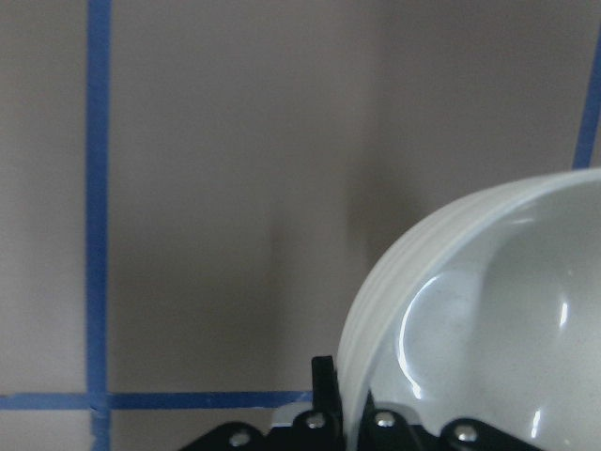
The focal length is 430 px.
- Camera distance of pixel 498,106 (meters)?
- about 0.204 m
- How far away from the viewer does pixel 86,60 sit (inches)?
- about 7.1 in
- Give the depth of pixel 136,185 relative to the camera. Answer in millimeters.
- about 193 mm
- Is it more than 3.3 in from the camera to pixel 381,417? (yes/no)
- yes
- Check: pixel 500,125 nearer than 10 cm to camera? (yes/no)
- no
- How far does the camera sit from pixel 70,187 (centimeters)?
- about 19.0 cm
